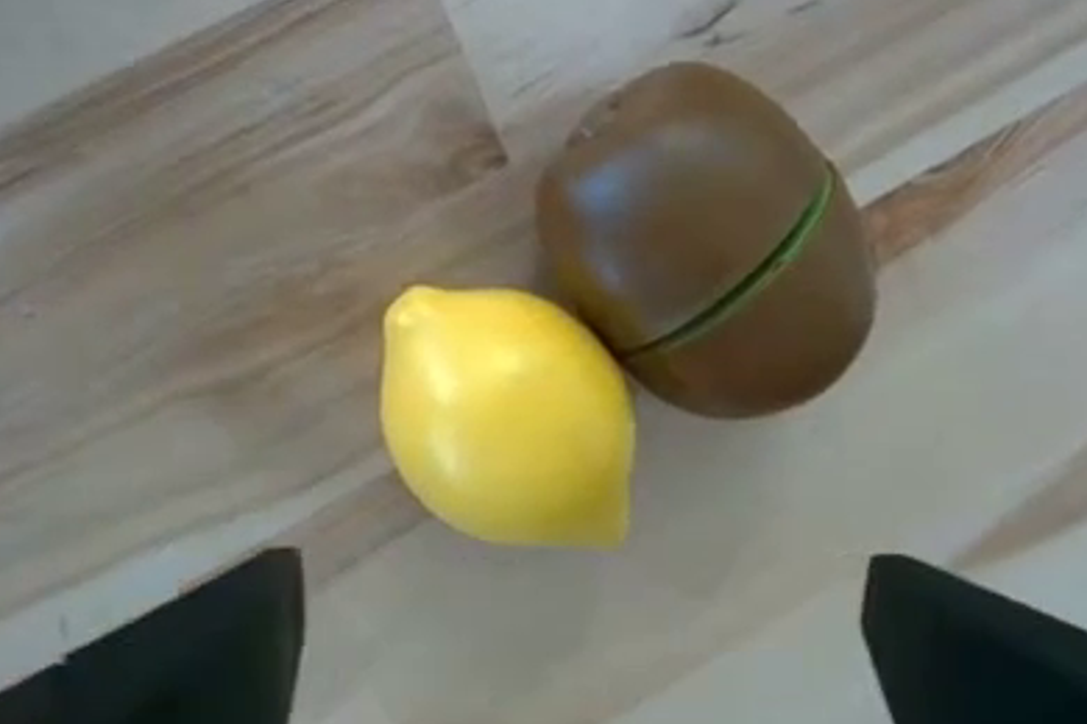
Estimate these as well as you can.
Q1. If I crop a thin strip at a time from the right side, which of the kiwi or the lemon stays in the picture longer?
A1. the lemon

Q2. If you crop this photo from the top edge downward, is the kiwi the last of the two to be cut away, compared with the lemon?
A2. no

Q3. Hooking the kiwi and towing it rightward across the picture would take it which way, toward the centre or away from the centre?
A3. away from the centre

